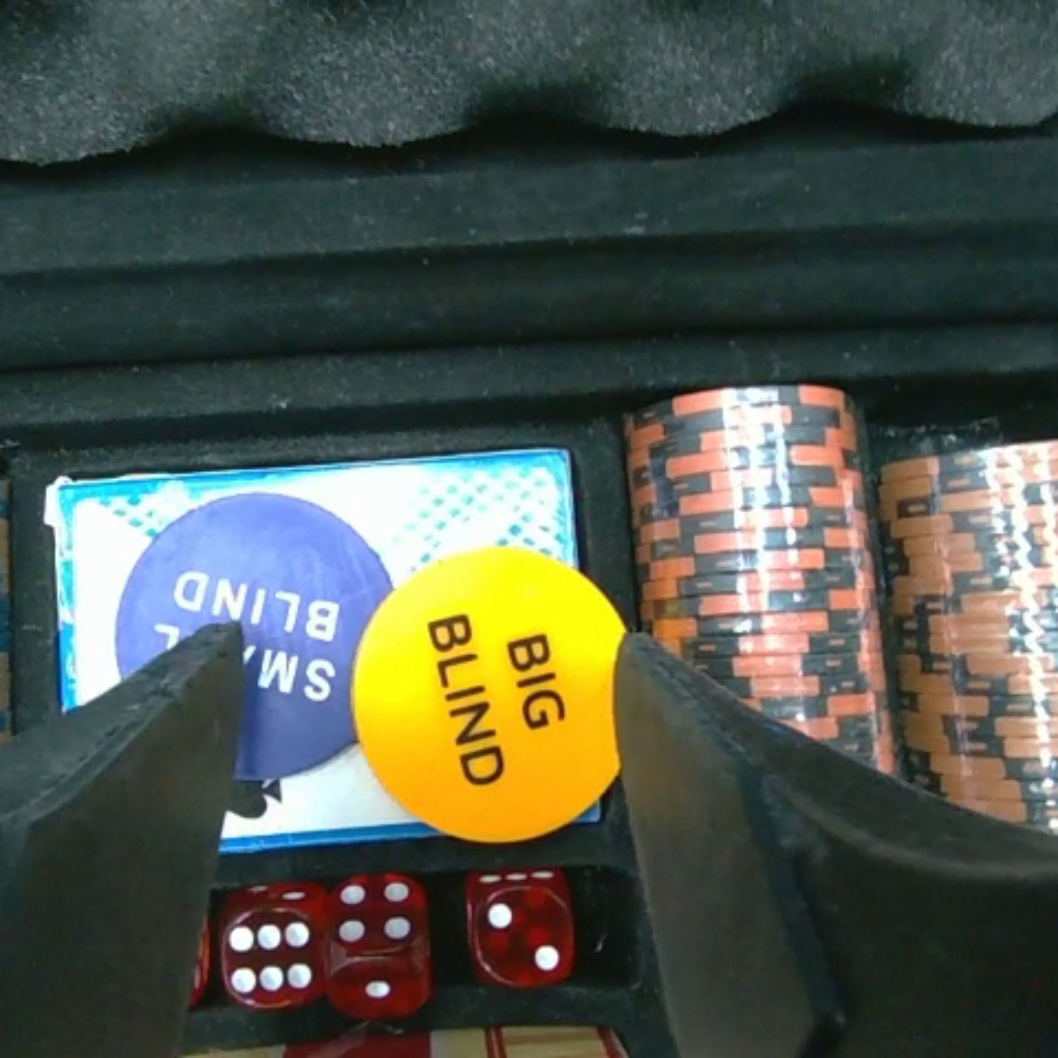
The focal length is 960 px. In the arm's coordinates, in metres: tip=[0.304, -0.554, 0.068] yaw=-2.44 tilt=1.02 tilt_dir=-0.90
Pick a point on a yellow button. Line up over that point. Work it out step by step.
Yellow button: at (486, 660)
Where the gripper would land: (422, 652)
Offset right in the image ≈ 0.010 m
Offset up in the image ≈ -0.001 m
Image right, in the arm's axes = (cos(yaw), sin(yaw)) = (cos(-2.44), sin(-2.44)) = (-0.764, -0.645)
Image up, in the arm's axes = (-sin(yaw), cos(yaw)) = (0.645, -0.764)
Move = offset right · image right + offset up · image up = 0.010 · (-0.764, -0.645) + (-0.001) · (0.645, -0.764) = (-0.008, -0.006) m
New position = tip + move = (0.304, -0.554) + (-0.008, -0.006) = (0.296, -0.560) m
Length of the move = √((-0.008)² + (-0.006)²) = 0.010 m
Lined up already (within 0.02 m)? 0.010 < 0.02, so yes
